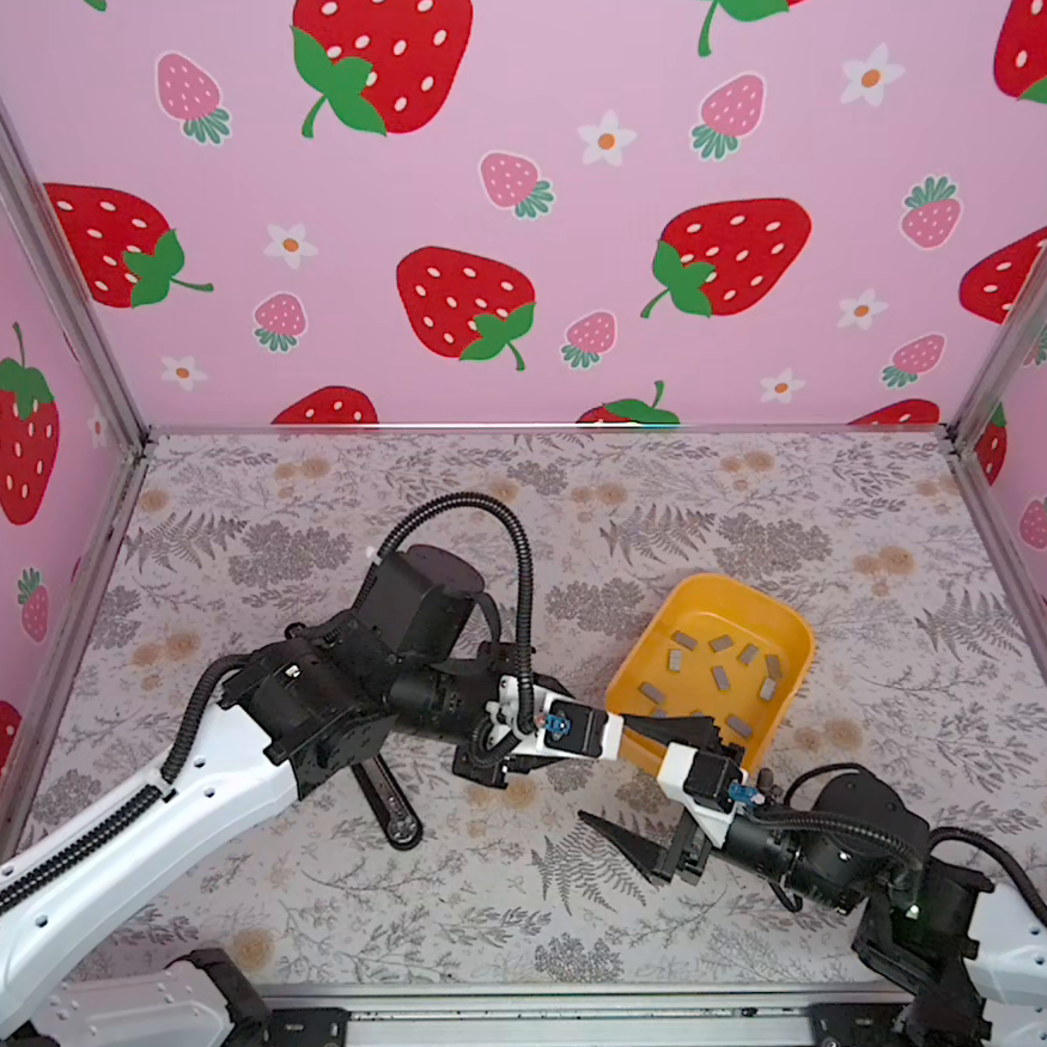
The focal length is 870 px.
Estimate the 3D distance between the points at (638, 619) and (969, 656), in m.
0.382
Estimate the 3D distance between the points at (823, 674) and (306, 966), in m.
0.625
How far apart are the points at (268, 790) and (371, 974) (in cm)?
41.3
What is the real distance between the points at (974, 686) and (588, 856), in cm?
48.5
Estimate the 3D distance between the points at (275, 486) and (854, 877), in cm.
85.3
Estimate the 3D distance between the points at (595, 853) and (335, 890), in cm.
25.7
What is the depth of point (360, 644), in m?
0.557
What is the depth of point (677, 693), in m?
0.975
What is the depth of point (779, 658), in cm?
100.3
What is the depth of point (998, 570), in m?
1.111
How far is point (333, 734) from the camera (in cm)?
50.9
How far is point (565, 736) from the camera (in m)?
0.549
